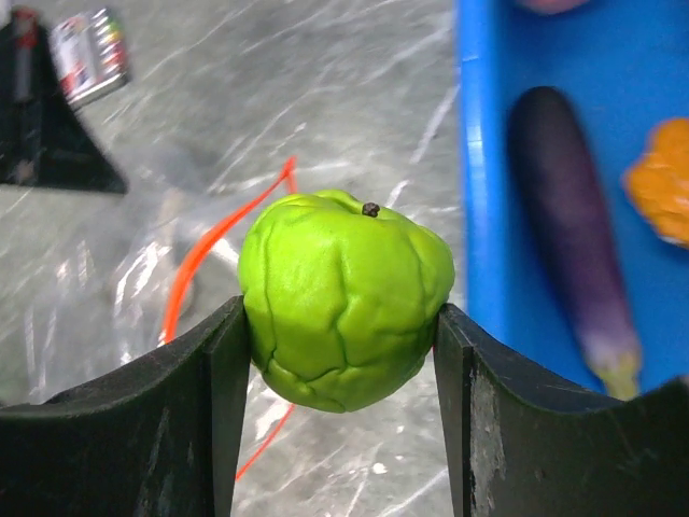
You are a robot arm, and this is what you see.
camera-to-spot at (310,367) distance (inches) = 5
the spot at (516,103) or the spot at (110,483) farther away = spot at (516,103)
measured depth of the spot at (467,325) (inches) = 5
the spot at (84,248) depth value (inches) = 16
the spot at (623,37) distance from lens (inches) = 12
